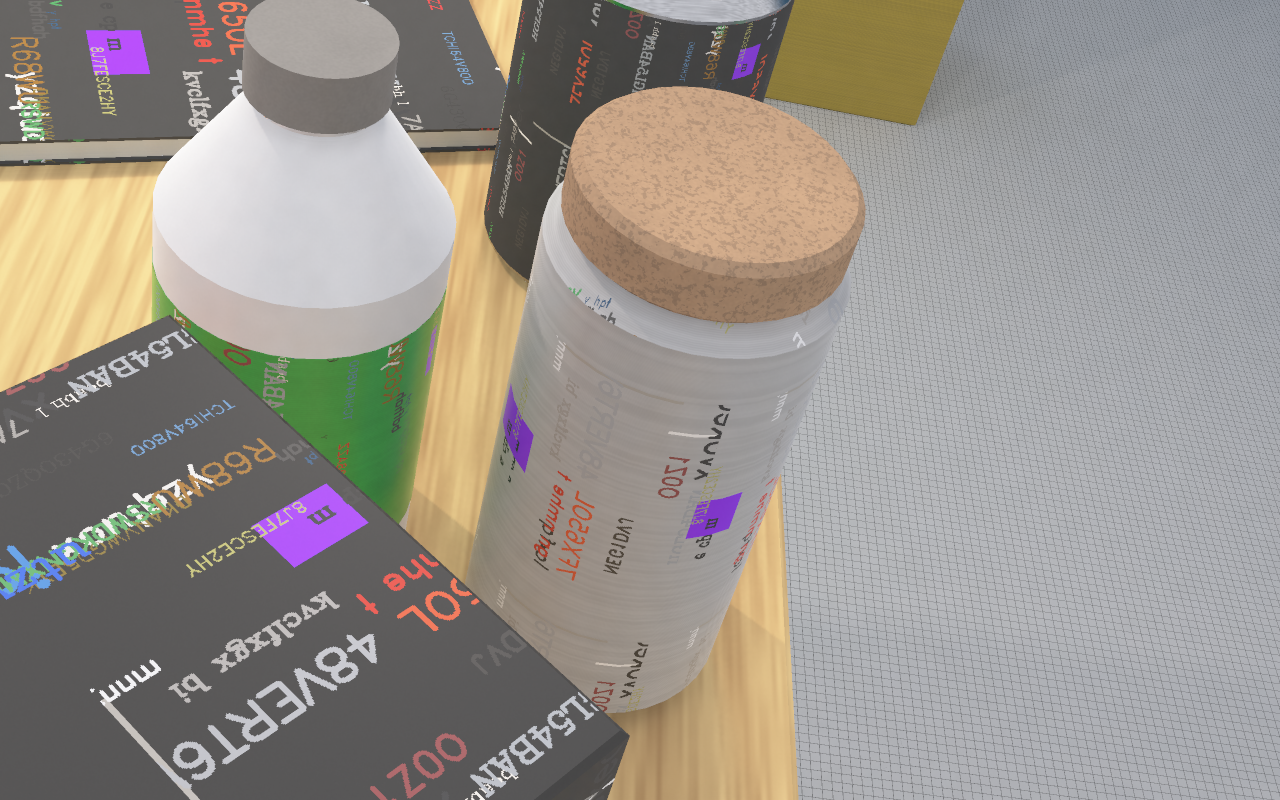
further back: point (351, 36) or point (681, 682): point (681, 682)
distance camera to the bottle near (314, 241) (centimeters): 33.1
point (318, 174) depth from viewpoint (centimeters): 32.9
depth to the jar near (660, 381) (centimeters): 31.8
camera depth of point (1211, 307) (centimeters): 219.0
